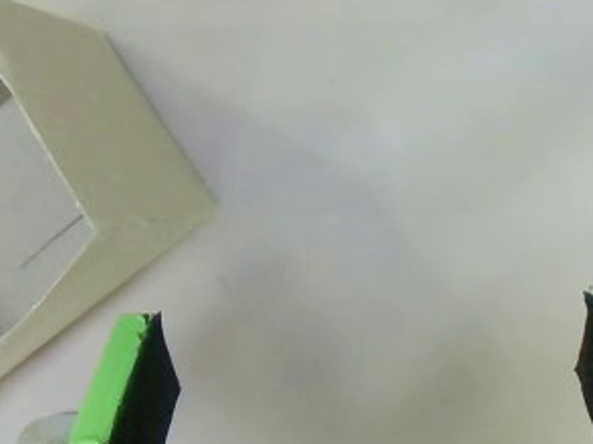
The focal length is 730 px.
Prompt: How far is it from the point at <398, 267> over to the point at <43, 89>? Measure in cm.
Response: 12.5

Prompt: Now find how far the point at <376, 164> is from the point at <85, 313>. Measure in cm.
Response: 12.3

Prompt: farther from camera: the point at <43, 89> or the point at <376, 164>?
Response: point at <376, 164>

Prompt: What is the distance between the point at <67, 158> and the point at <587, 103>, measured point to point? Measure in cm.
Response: 16.0

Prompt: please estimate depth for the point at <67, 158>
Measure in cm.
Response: 17.8

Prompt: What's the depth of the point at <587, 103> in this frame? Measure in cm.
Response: 22.3

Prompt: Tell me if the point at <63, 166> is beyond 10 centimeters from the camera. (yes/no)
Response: yes

